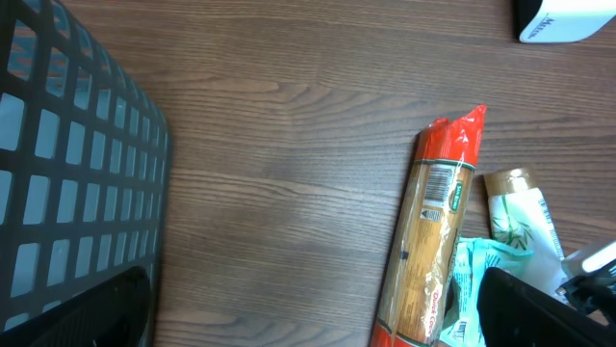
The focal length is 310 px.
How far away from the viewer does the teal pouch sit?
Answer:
334 millimeters
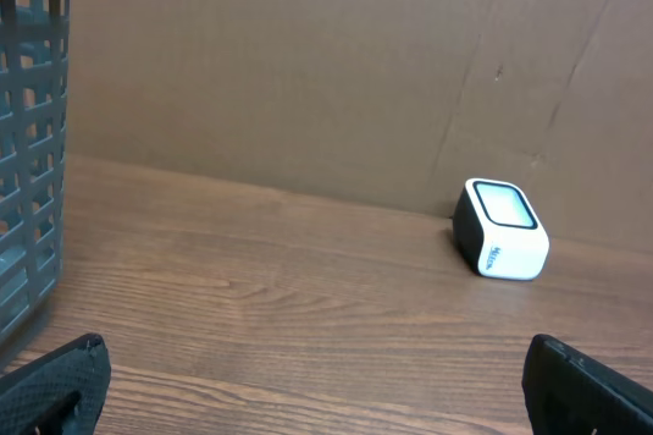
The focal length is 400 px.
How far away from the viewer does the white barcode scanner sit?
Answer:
479 millimeters
